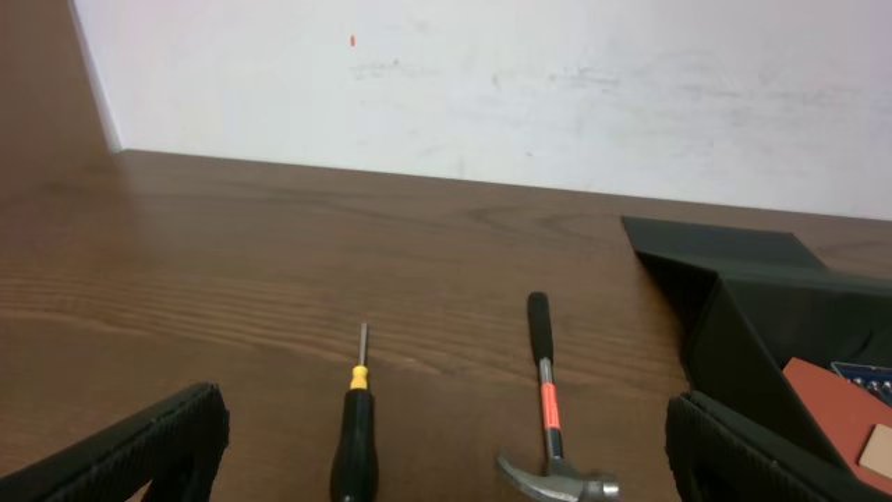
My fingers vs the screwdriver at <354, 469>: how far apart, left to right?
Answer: left: 5.0cm
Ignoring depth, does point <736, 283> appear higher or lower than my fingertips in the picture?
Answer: higher
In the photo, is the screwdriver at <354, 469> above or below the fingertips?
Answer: below
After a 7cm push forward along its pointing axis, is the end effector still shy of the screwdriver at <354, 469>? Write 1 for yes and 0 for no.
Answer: 1
